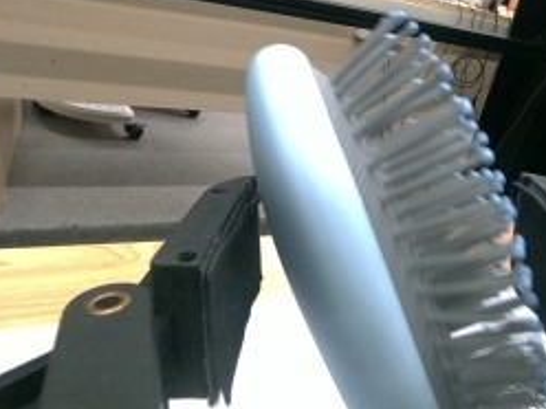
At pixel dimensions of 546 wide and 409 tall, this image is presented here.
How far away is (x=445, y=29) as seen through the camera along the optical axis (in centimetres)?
106.7

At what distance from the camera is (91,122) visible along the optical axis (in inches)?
73.77

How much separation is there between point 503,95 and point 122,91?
1038mm

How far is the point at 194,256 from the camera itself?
0.080m

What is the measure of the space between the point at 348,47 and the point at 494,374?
1.389 m

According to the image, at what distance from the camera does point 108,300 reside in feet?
0.244

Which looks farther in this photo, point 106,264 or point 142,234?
point 142,234

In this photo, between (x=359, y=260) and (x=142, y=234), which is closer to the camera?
(x=359, y=260)

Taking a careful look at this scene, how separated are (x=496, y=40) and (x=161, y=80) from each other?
86.8cm

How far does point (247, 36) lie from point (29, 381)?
128.9 cm

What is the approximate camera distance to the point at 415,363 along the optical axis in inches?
2.71

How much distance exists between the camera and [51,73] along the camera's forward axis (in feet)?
3.979

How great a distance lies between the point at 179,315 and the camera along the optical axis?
7.9cm

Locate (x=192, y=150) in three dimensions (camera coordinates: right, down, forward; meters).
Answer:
(-0.293, -0.204, 1.842)

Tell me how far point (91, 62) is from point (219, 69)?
1.016 ft

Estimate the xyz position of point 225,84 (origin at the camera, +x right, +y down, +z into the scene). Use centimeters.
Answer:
(-12.7, -33.3, 134.2)

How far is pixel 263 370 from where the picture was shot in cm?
27.7

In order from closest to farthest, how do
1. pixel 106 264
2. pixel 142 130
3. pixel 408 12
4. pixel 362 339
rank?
pixel 362 339 < pixel 106 264 < pixel 408 12 < pixel 142 130

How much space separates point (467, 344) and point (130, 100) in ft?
4.359

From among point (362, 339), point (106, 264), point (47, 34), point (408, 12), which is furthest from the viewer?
point (408, 12)

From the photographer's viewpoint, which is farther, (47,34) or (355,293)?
(47,34)

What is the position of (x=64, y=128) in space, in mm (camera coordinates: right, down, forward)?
(-731, -273, 1804)

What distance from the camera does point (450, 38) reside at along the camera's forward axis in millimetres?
1080
